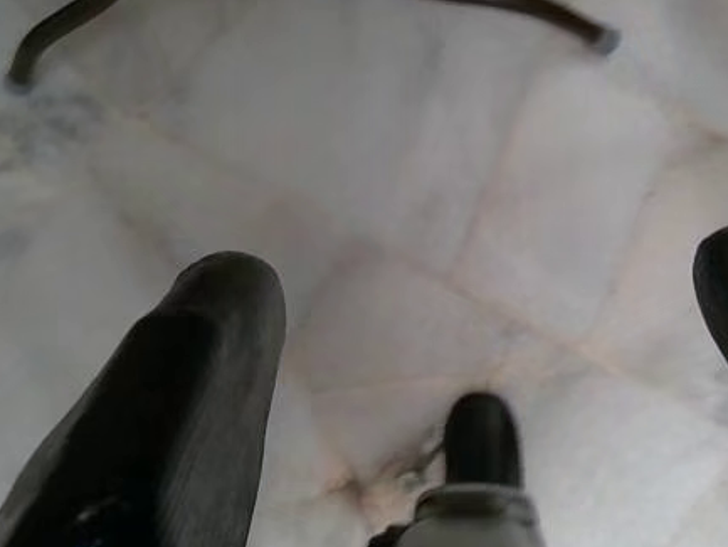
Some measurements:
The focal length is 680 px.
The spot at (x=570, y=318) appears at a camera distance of 635 mm.
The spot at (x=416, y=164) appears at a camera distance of 676 mm.
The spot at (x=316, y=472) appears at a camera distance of 667 mm.
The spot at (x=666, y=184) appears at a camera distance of 630 mm.
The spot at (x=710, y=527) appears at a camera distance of 599 mm.
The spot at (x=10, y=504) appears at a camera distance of 70 mm.
